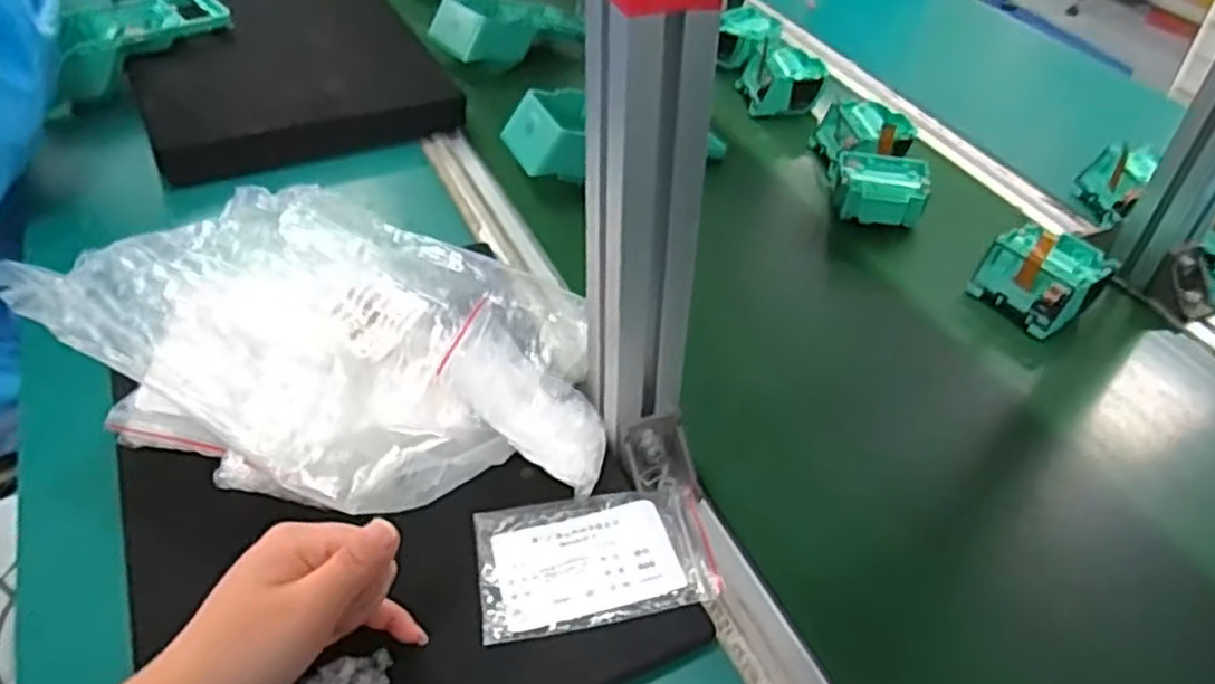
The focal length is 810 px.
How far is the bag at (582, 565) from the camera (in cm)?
43.0
